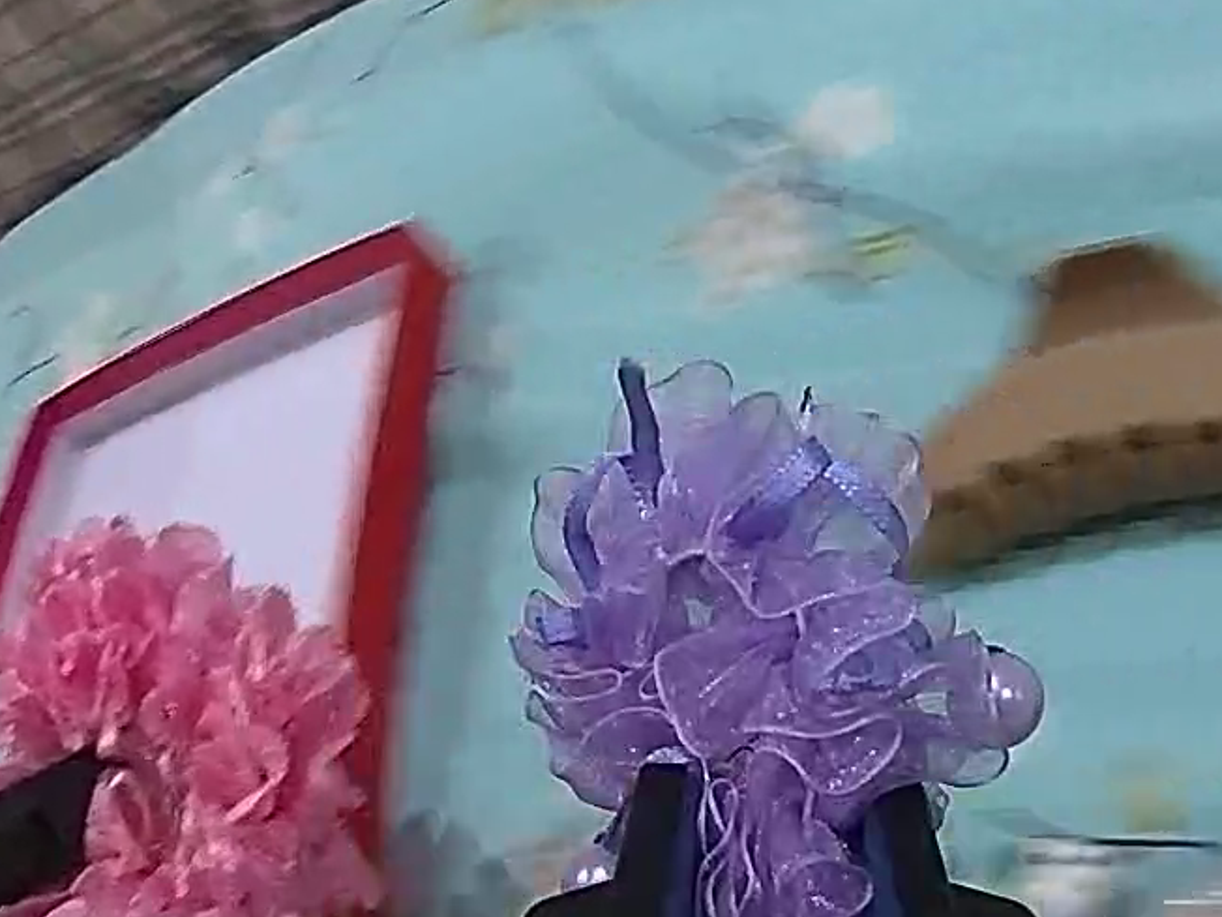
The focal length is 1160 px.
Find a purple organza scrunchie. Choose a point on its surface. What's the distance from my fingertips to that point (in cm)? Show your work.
Where the fingertips would meet: at (777, 815), depth ≈ 12.9 cm
Purple organza scrunchie: at (765, 623), depth ≈ 12.3 cm
Forward = object depth − fingertip depth = 12.3 − 12.9 = -0.6 cm
Right of the fingertips ≈ -0.1 cm
Down from the fingertips ≈ -2.3 cm
Distance = √(forward² + right² + down²) = √((-0.6)² + (-0.1)² + (-2.3)²) = 2.4 cm
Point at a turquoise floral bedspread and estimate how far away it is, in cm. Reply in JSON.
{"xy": [1215, 4], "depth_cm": 26.9}
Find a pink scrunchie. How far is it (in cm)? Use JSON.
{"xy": [175, 754], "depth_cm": 17.4}
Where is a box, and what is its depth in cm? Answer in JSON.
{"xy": [297, 417], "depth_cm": 36.2}
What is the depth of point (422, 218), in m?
0.369
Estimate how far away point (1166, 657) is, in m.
0.211
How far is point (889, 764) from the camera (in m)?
0.116
